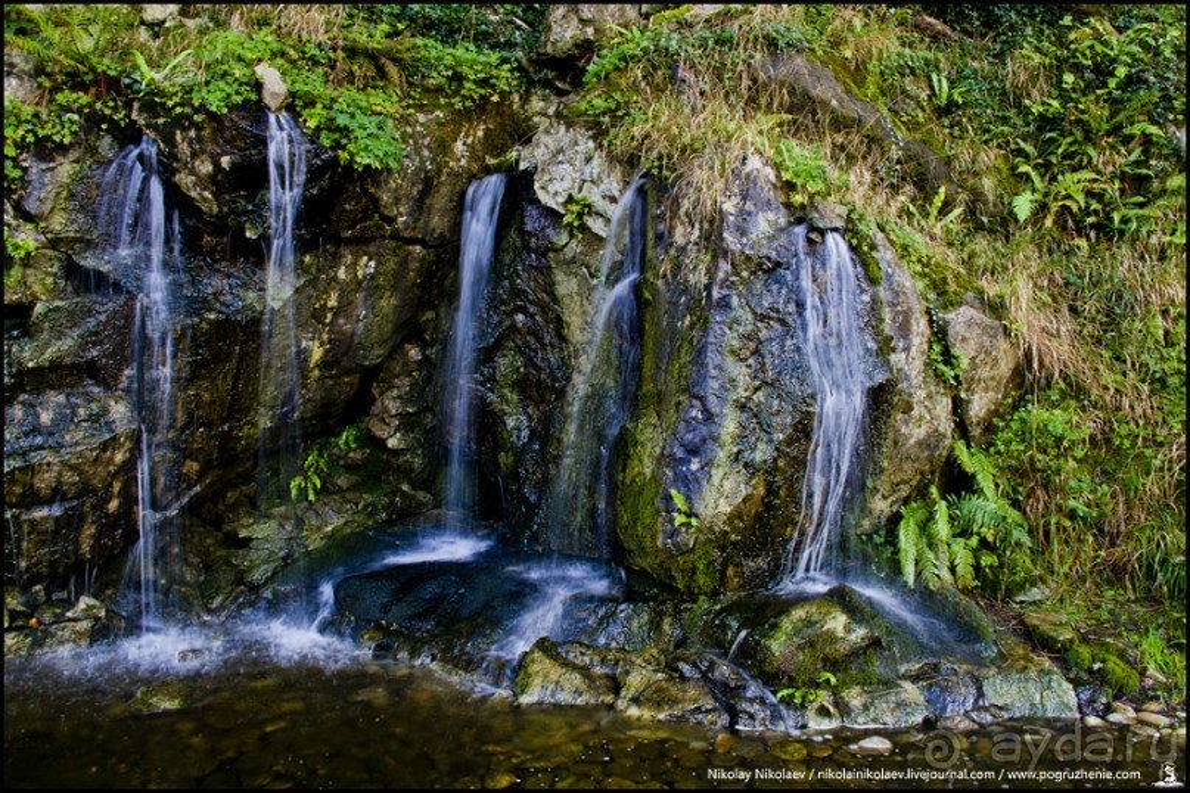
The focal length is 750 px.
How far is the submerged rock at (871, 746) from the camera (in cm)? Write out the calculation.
Endpoints: (849, 744), (893, 745)
Physical size ≈ 26.2 cm
Size in pixels = sqrt((893 - 849)^2 + (745 - 744)^2) = 44 px
Depth = focal length * physical size / size in pixels = 750 * 26.2 / 44 = 446.6 cm
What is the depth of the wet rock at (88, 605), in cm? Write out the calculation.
Endpoints: (65, 614), (106, 612)
Physical size ≈ 33.1 cm
Size in pixels = sqrt((106 - 65)^2 + (614 - 612)^2) = 41 px
Depth = focal length * physical size / size in pixels = 750 * 33.1 / 41 = 605.5 cm
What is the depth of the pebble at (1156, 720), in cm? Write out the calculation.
Endpoints: (1135, 715), (1171, 724)
Physical size ≈ 24.2 cm
Size in pixels = sqrt((1171 - 1135)^2 + (724 - 715)^2) = 37 px
Depth = focal length * physical size / size in pixels = 750 * 24.2 / 37 = 490.5 cm
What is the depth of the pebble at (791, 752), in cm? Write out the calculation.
Endpoints: (769, 752), (807, 752)
Physical size ≈ 22.6 cm
Size in pixels = 807 - 769 = 38 px
Depth = focal length * physical size / size in pixels = 750 * 22.6 / 38 = 446.1 cm
